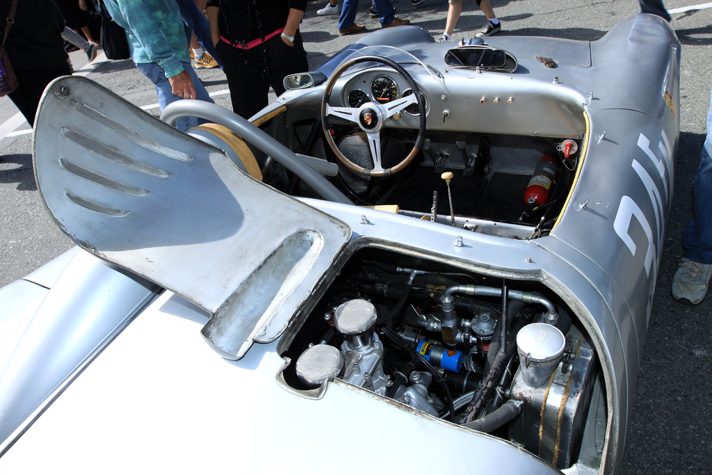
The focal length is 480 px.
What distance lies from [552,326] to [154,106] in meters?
5.70

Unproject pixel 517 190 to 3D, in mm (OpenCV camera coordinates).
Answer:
(1015, -297, 3033)

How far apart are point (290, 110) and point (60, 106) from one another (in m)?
1.50

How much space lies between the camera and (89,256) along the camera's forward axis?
6.23 ft

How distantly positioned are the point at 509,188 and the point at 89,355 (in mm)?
2457

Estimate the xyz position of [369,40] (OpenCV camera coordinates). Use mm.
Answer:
(87, -1269, 3117)

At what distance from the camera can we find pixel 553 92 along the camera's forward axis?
7.28 ft

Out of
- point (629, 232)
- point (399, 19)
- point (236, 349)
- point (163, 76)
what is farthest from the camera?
point (399, 19)

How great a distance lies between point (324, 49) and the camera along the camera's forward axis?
6.40 m

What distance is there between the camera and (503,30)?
564cm

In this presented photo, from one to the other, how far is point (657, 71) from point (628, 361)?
1616 millimetres

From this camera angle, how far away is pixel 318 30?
7.14m

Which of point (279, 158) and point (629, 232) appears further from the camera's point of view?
point (279, 158)

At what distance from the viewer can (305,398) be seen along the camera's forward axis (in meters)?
1.26

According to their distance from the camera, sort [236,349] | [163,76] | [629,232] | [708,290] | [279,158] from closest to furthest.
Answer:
[236,349], [629,232], [279,158], [708,290], [163,76]

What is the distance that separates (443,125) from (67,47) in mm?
8659

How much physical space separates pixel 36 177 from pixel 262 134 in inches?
34.4

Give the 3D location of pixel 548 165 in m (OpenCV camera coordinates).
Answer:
(1.04, -0.39, 2.62)

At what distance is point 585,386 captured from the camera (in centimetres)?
135

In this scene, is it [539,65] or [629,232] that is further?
[539,65]

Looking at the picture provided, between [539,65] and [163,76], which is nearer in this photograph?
[539,65]

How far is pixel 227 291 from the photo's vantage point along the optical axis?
1.46 m

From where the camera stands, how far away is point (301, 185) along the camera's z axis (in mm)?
2893
